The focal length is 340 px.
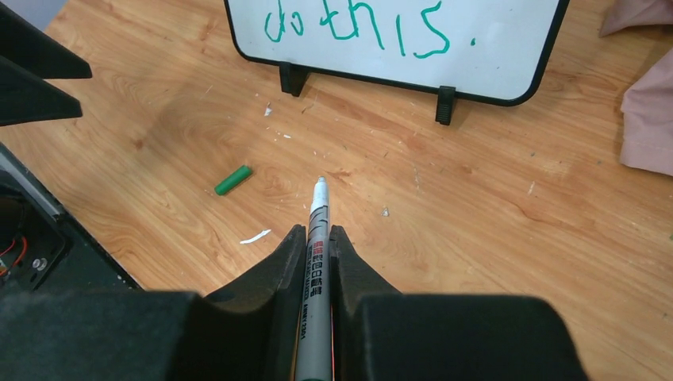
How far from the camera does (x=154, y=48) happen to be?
0.459 m

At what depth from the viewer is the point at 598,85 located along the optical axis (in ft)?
0.911

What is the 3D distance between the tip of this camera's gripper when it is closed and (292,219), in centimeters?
17.5

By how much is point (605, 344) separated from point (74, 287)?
1.601ft

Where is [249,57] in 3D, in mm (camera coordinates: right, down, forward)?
(-91, -141, 368)

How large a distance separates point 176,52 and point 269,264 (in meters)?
0.440

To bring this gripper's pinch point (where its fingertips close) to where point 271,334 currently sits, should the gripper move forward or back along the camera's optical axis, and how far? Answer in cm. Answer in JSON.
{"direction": "back", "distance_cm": 8.7}

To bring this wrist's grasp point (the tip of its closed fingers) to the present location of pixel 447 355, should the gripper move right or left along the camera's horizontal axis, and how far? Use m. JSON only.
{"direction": "right", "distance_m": 0.016}

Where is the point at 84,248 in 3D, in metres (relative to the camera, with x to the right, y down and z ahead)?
(-0.283, 0.069, 0.384)

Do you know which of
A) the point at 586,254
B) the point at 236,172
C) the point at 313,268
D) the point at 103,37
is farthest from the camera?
the point at 103,37

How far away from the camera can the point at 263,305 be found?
64mm

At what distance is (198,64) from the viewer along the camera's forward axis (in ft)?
1.389

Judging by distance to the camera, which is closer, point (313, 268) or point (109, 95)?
point (313, 268)

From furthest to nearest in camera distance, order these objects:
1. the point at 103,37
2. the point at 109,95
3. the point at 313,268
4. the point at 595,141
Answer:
the point at 103,37 > the point at 109,95 > the point at 595,141 > the point at 313,268

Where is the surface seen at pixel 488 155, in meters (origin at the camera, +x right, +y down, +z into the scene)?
(0.130, -0.027, 0.286)

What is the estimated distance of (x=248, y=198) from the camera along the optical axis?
34.2cm

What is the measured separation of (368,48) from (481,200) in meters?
0.160

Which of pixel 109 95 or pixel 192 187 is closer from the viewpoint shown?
pixel 192 187

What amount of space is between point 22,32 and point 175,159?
0.163 metres

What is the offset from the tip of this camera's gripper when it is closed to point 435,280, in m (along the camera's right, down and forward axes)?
(0.086, 0.053, 0.120)

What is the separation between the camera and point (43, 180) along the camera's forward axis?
1.451ft

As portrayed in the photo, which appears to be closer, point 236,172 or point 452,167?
point 452,167

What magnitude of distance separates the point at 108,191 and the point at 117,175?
0.022 m

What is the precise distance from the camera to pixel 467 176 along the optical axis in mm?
286

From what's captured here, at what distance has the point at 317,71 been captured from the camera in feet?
1.099

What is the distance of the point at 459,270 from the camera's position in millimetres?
266

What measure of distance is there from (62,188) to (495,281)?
501 millimetres
